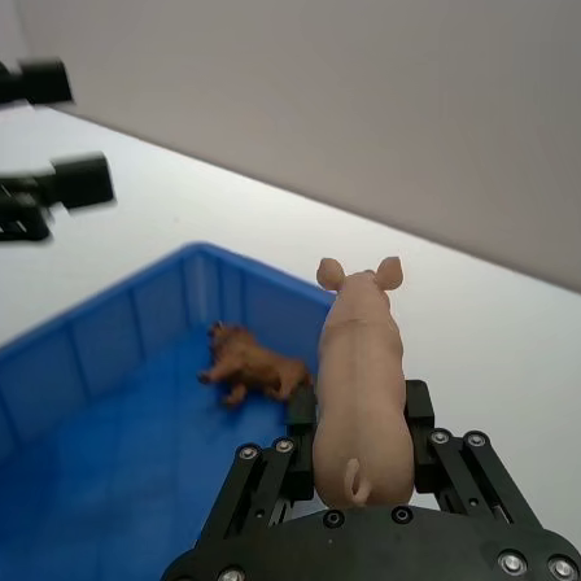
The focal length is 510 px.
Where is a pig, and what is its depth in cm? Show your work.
Pixel: (358, 385)
Endpoints: (316, 384), (404, 379)
Size in the image = sqrt((404 - 316)^2 + (384 - 379)^2) = 88 px
True size ≈ 2.6 cm
Depth = focal length * true size / size in the image = 510 * 2.6 / 88 = 15.1 cm
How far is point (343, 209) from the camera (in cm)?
60.9
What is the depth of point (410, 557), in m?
0.095
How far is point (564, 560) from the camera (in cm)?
9.5
